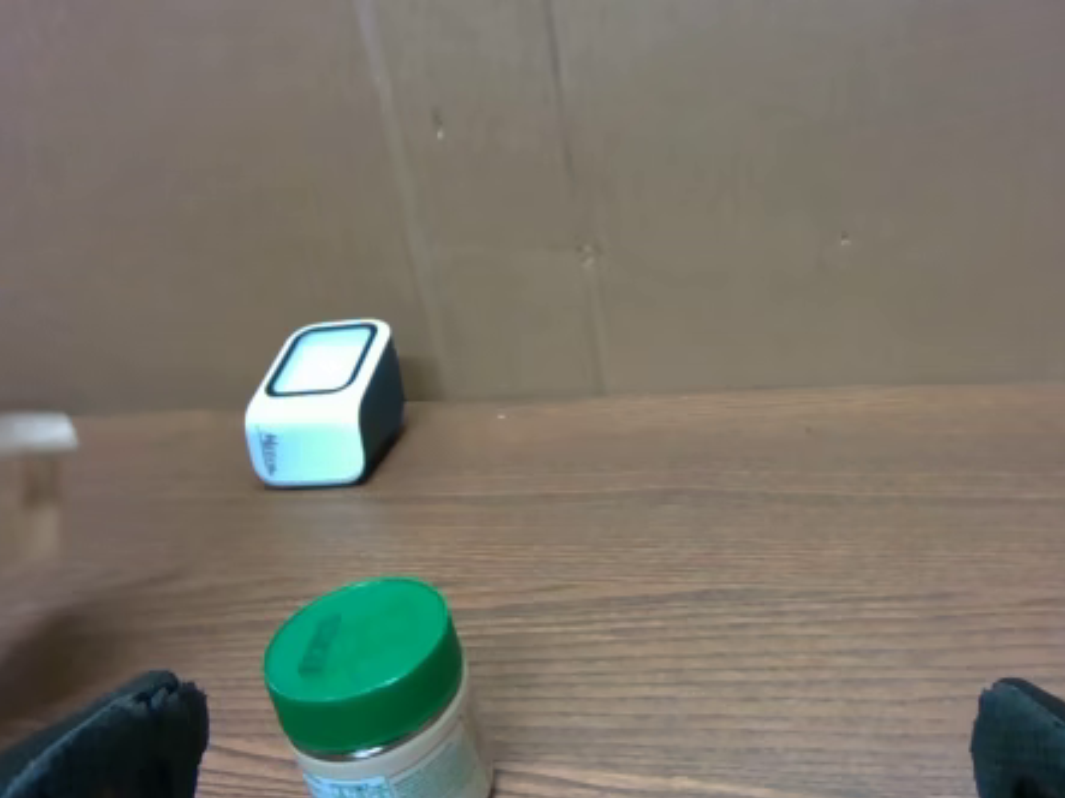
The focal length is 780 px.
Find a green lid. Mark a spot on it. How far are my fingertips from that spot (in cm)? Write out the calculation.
Where the fingertips would meet: at (601, 715), depth ~ 9.5 cm
Green lid: at (361, 659), depth ~ 26.3 cm
Ahead = object depth - fingertip depth = 26.3 - 9.5 = 16.8 cm
Right of the fingertips ~ -8.2 cm
Down from the fingertips ~ 4.3 cm
Total distance = sqrt(ahead**2 + right**2 + down**2) = sqrt(16.8**2 + (-8.2)**2 + 4.3**2) = 19.2 cm
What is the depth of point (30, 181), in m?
0.712
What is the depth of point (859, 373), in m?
0.607
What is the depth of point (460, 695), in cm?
27.9
